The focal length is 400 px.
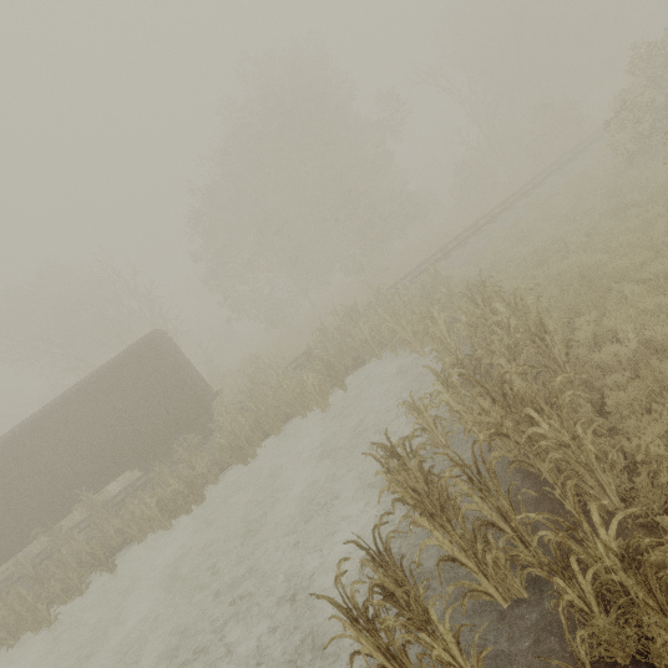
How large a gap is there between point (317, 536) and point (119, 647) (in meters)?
5.87

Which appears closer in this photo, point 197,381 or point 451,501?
point 451,501

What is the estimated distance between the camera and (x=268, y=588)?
770cm

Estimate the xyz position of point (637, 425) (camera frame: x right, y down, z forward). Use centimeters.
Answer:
(398, 120, 527)

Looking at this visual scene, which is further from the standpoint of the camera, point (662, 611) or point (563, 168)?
point (563, 168)

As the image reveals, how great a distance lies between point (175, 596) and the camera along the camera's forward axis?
9.69m

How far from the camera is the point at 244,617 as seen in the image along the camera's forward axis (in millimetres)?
7425

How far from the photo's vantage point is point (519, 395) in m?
5.39

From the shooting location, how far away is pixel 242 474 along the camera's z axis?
13.7m

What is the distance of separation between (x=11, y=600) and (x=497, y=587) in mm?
14981

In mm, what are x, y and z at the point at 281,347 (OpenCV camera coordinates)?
(-3064, 738, 22824)

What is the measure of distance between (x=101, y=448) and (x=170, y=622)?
852 cm

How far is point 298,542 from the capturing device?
27.4 feet

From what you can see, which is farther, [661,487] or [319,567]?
[319,567]

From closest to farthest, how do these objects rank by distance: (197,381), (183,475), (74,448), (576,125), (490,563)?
(490,563) < (183,475) < (74,448) < (197,381) < (576,125)

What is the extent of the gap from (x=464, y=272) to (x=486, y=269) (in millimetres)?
837

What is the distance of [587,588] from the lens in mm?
3515

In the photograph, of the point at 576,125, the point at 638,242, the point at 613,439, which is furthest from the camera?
the point at 576,125

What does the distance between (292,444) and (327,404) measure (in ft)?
5.78

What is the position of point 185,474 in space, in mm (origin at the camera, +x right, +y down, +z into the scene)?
(-4952, 4640, 13141)

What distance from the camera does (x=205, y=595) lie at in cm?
891

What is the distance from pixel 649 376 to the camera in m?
5.47
